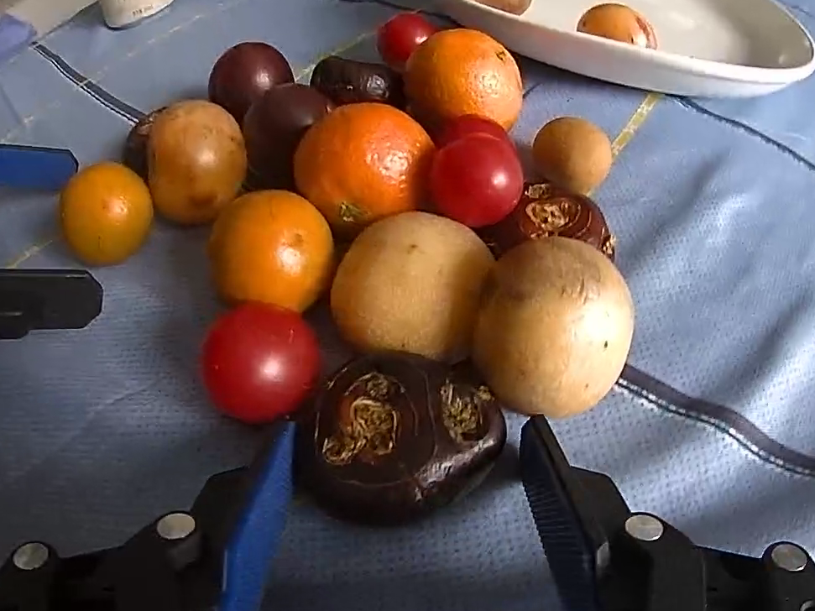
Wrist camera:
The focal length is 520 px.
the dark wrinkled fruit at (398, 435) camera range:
113 mm.
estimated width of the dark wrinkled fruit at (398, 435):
40 mm.
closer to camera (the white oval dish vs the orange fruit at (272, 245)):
The orange fruit.
